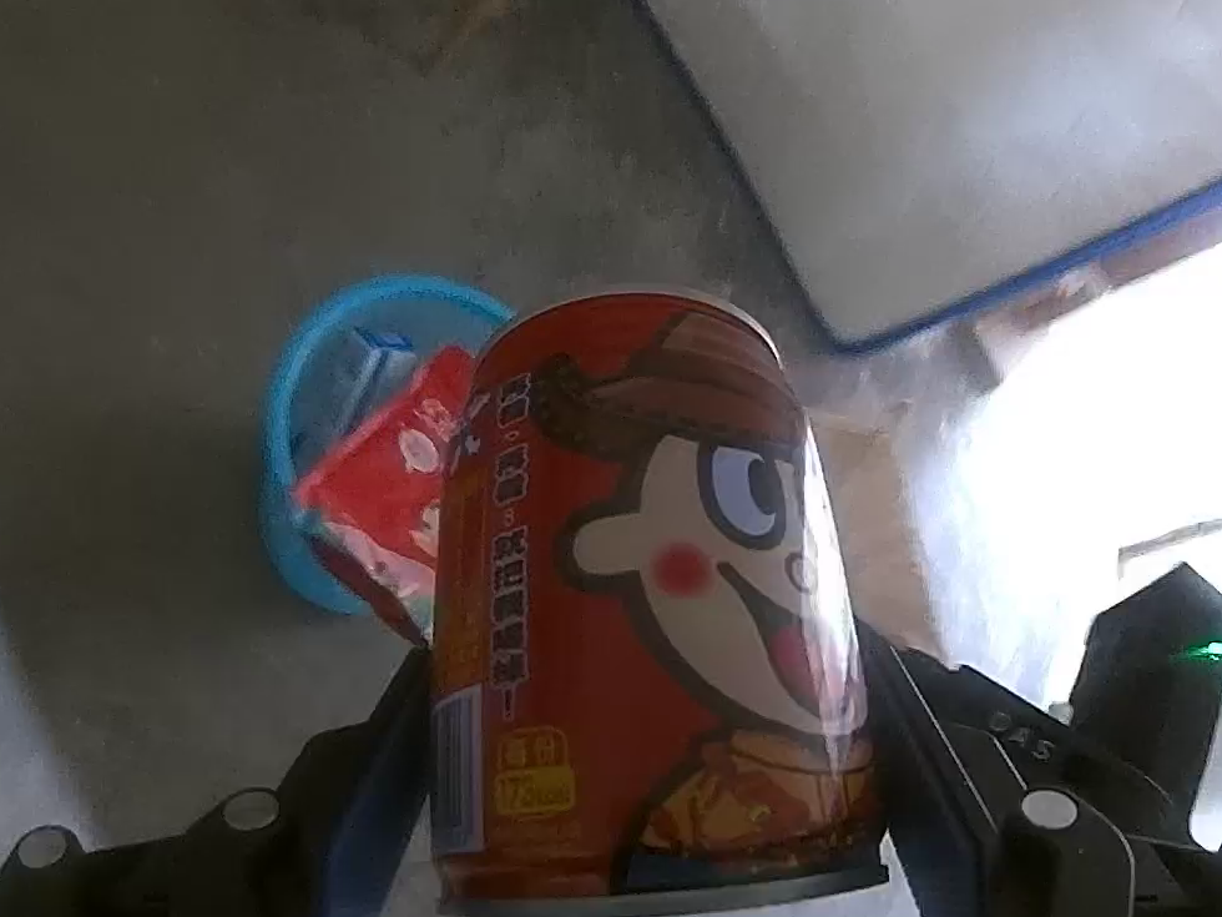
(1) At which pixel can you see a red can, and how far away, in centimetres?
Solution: (651, 601), 9.2 centimeters
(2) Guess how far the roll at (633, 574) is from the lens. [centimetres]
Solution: Not visible
